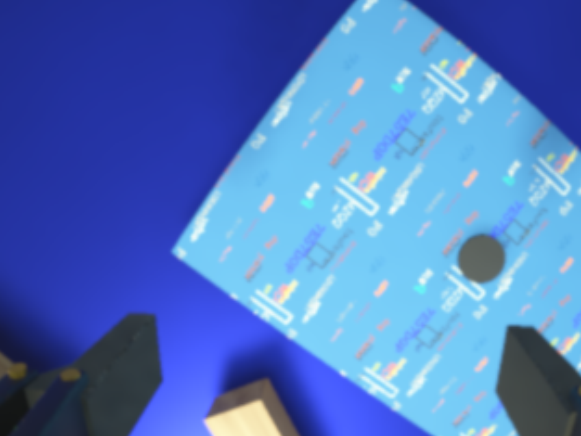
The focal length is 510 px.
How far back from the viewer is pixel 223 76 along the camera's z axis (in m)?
0.203

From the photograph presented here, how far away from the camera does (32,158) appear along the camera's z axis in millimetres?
217

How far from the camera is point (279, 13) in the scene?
0.646ft

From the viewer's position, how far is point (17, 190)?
0.220 metres

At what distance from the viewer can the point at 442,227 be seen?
192 millimetres

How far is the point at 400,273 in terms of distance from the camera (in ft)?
0.646

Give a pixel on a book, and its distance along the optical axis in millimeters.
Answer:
(398, 214), 193 millimeters

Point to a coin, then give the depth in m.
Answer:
(481, 258), 0.190 m
